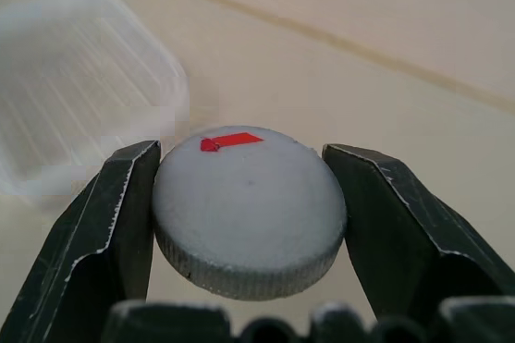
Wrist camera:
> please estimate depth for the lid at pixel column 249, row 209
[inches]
3.1
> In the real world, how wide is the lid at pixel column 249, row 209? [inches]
1.7
